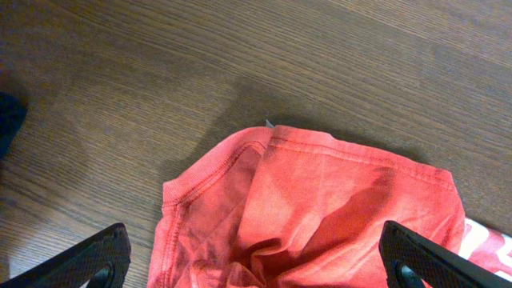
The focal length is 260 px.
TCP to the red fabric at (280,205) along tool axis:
3.3 in
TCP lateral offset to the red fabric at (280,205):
right by 0.7 in
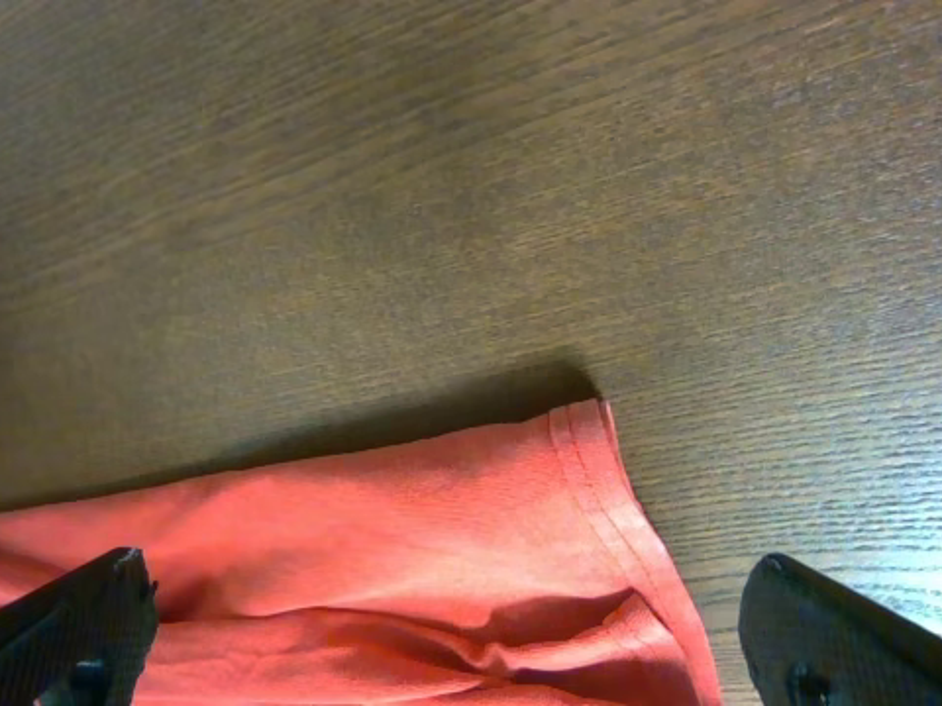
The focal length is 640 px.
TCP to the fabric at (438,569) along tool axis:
3.7 in
